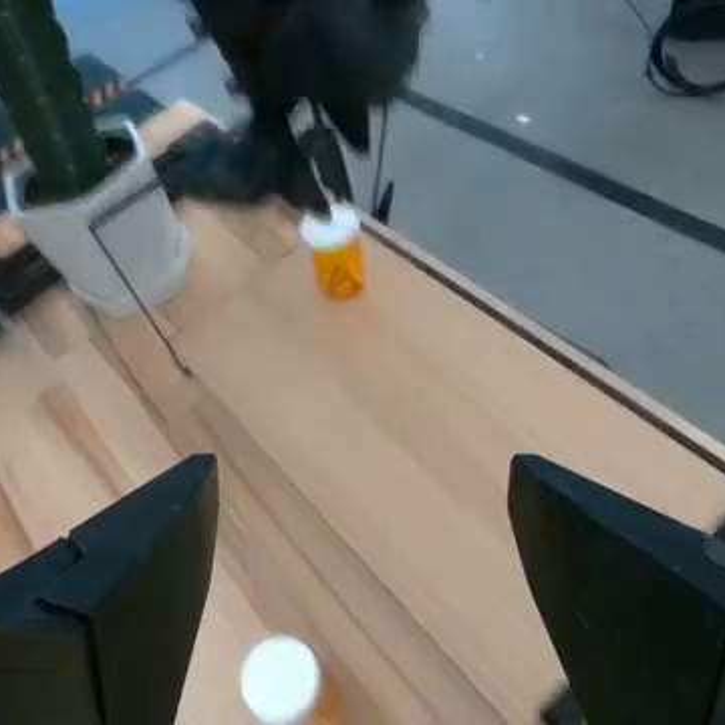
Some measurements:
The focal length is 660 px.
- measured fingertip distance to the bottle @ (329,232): 16.2 inches.
